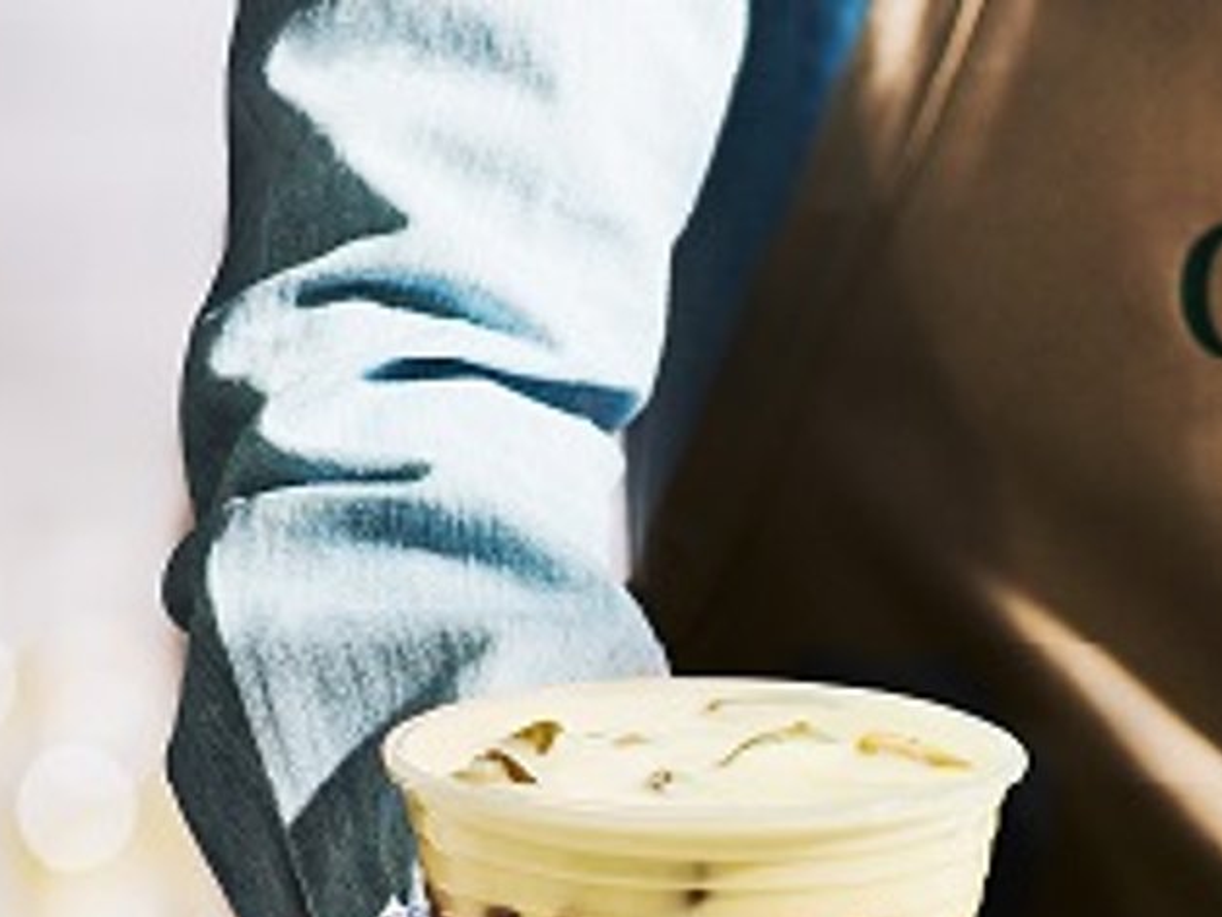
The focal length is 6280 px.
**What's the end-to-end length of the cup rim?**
10cm

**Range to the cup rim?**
95cm

